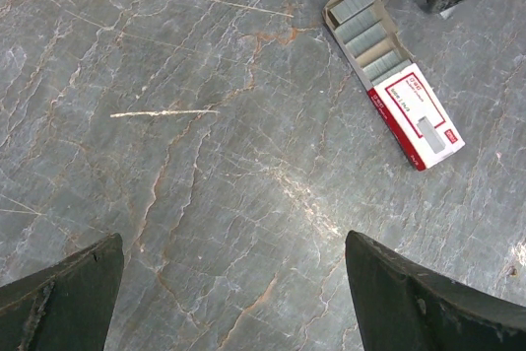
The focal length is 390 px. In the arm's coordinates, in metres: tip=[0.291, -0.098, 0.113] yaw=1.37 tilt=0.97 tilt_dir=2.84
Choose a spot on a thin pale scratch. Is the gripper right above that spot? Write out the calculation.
Thin pale scratch: pixel (185, 111)
Where the gripper would land: (212, 239)
Offset right in the image ≈ -0.018 m
Offset up in the image ≈ 0.084 m
Image right, in the arm's axes = (cos(yaw), sin(yaw)) = (cos(1.37), sin(1.37)) = (0.199, 0.980)
Image up, in the arm's axes = (-sin(yaw), cos(yaw)) = (-0.980, 0.199)
Move = offset right × image right + offset up × image up = -0.018 × (0.199, 0.980) + 0.084 × (-0.980, 0.199) = (-0.086, -0.001) m
New position = tip + move = (0.291, -0.098) + (-0.086, -0.001) = (0.205, -0.099) m
Length of the move = √((-0.086)² + (-0.001)²) = 0.086 m
Lined up (within 0.02 m)? 0.086 ≥ 0.02, so no
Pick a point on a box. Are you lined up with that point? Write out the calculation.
Box: pixel (356, 16)
Where the gripper would land: (212, 239)
Offset right in the image ≈ 0.103 m
Offset up in the image ≈ 0.159 m
Image right, in the arm's axes = (cos(yaw), sin(yaw)) = (cos(1.37), sin(1.37)) = (0.199, 0.980)
Image up, in the arm's axes = (-sin(yaw), cos(yaw)) = (-0.980, 0.199)
Move = offset right × image right + offset up × image up = 0.103 × (0.199, 0.980) + 0.159 × (-0.980, 0.199) = (-0.135, 0.133) m
New position = tip + move = (0.291, -0.098) + (-0.135, 0.133) = (0.156, 0.035) m
Length of the move = √((-0.135)² + 0.133²) = 0.190 m
Lined up (within 0.02 m)? 0.190 ≥ 0.02, so no
